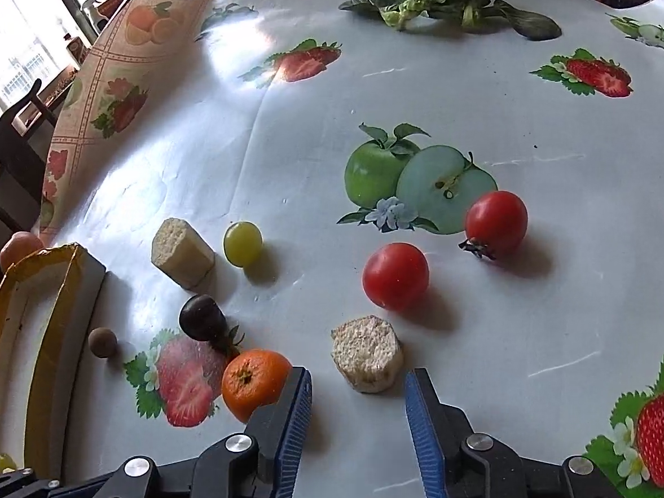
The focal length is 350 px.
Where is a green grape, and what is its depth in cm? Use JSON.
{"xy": [241, 242], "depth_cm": 18.8}
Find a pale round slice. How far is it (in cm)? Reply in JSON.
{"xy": [367, 353], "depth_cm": 14.2}
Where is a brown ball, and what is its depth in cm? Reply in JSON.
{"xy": [104, 343], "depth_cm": 18.6}
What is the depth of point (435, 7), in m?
0.235
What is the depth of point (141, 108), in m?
0.319
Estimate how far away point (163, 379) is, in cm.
17.9
